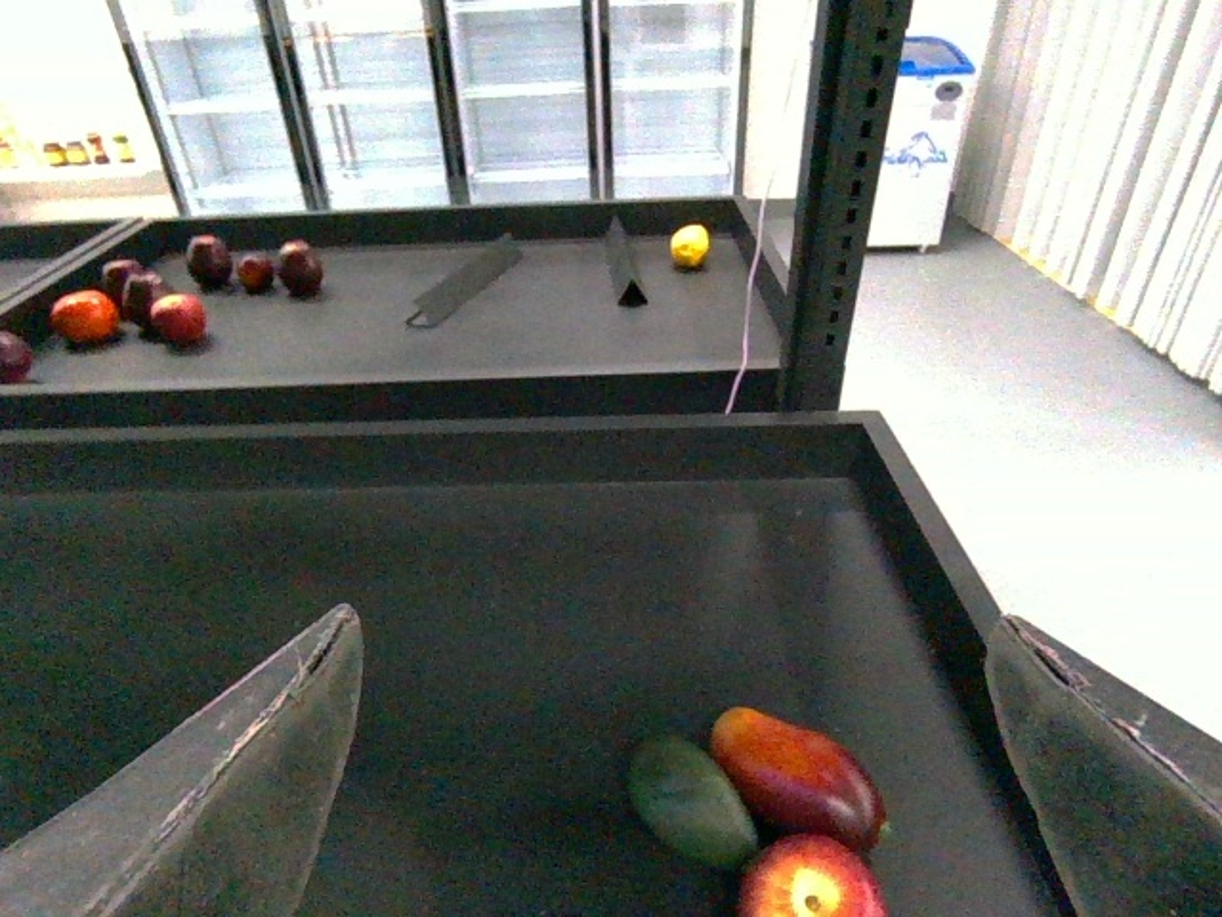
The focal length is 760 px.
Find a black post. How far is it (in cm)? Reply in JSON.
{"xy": [860, 33], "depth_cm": 61.0}
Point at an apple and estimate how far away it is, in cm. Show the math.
Position in the image: (808, 877)
Opposite edges: (745, 875), (871, 875)
Size in pixels = 871 − 745 = 126 px
Actual size ≈ 6.8 cm
Distance = focal length × actual size ÷ size in pixels = 760 × 6.8 ÷ 126 = 41.0 cm
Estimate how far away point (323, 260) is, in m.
1.313
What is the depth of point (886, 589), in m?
0.695
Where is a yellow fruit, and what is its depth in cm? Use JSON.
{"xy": [690, 243], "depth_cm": 123.5}
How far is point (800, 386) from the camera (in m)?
0.779
